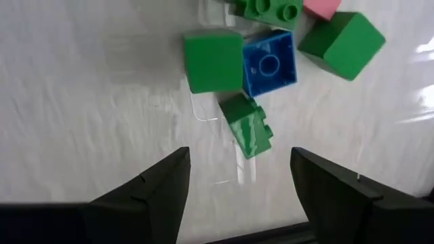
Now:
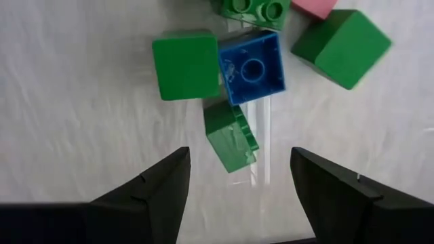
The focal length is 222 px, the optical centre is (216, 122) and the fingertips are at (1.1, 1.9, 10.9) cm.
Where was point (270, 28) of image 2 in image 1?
[284, 27]
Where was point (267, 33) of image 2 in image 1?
[281, 32]
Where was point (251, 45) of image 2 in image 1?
[269, 42]
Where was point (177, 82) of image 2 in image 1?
[206, 76]
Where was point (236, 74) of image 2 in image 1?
[254, 68]
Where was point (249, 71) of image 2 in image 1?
[265, 66]
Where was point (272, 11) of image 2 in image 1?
[288, 12]
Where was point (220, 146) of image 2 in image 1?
[240, 134]
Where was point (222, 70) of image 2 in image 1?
[244, 65]
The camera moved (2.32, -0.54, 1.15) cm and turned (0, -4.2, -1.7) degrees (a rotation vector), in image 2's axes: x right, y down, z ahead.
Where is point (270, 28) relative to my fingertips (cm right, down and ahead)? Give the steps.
Same point in image 1: (284, 27)
Lens distortion: small
Corrected for the turn = (284, 27) rotated by (0, 4.2, 1.7) degrees = (305, 27)
Shift in x = 305 - 270 = 35 px
Pixels from centre = 305 - 216 = 89 px
Depth = (focal length × move right - pixels from centre × move ahead) / shift = (222 × 2.32 - 89 × 1.15) / 35 = (515.04 - 102.35) / 35 = 412.69 / 35 = 11.8 cm
Right of the camera = (x - centre x) × depth / focal length = (270 - 216) × 11.8 / 222 = 2.9 cm
Down from the camera = (y - centre y) × depth / focal length = (28 - 122) × 11.8 / 222 = -5.0 cm
Offset = (right, down, depth) - fingertips = (2.9, -5.0, 11.8) - (1.1, 1.9, 10.9) = (1.8, -6.9, 0.9) cm
Between the fingers? no
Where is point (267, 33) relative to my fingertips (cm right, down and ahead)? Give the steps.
Same point in image 1: (281, 32)
Lens distortion: small
Corrected for the turn = (281, 32) rotated by (0, 4.2, 1.7) degrees = (302, 32)
Shift in x = 302 - 267 = 35 px
Pixels from centre = 302 - 216 = 86 px
Depth = (focal length × move right - pixels from centre × move ahead) / shift = (222 × 2.32 - 86 × 1.15) / 35 = (515.04 - 98.9) / 35 = 416.14 / 35 = 11.9 cm
Right of the camera = (x - centre x) × depth / focal length = (267 - 216) × 11.9 / 222 = 2.7 cm
Down from the camera = (y - centre y) × depth / focal length = (33 - 122) × 11.9 / 222 = -4.8 cm
Offset = (right, down, depth) - fingertips = (2.7, -4.8, 11.9) - (1.1, 1.9, 10.9) = (1.6, -6.7, 1.0) cm
Between the fingers? no
